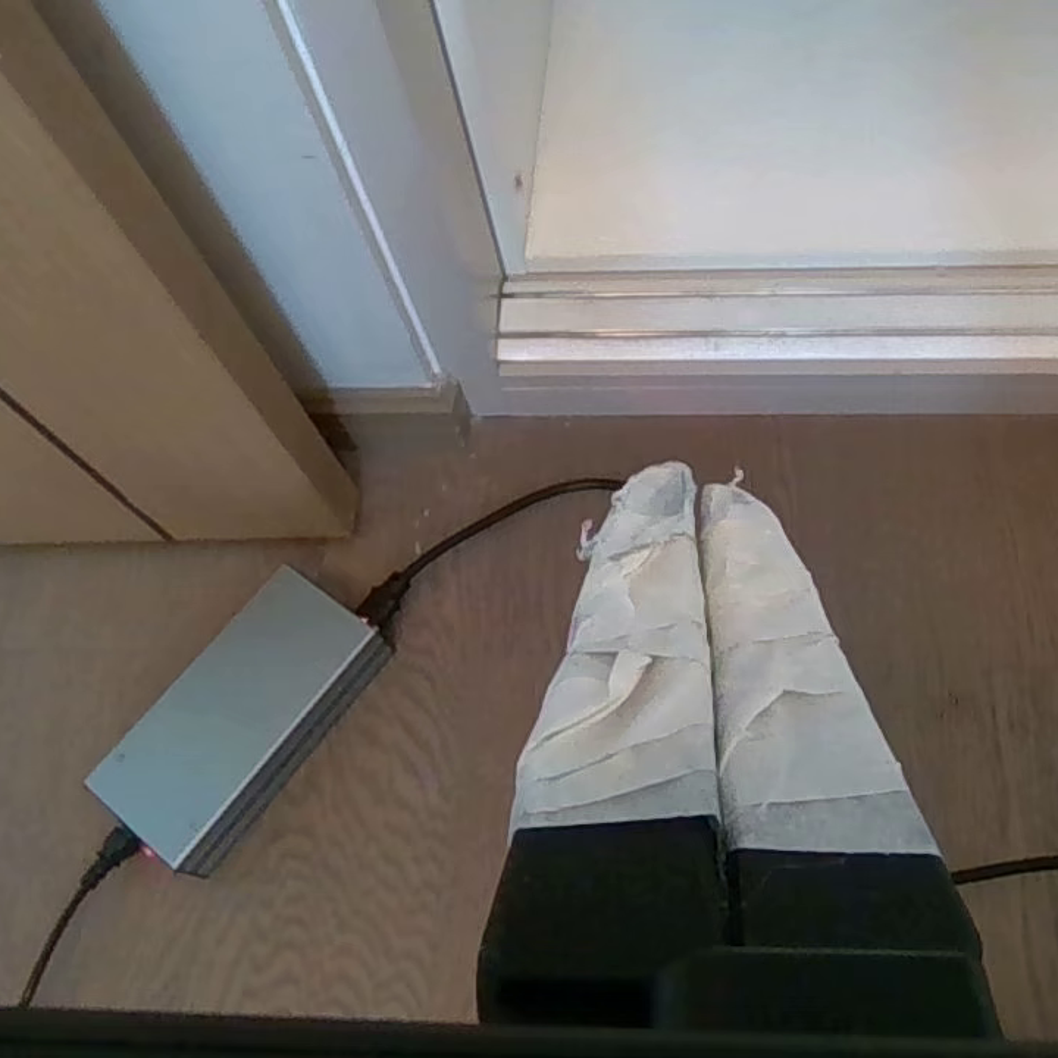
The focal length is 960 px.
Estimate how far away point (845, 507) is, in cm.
77.9
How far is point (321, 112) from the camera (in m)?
0.533
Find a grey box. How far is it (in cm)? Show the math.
Pixel: (200, 766)
Opposite edges: (138, 836), (344, 609)
Apparent size = √((344 − 138)² + (836 − 609)²) = 307 px
True size ≈ 20.5 cm
Depth = focal length × true size / apparent size = 960 × 20.5 / 307 = 64.1 cm
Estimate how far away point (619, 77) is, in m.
0.900
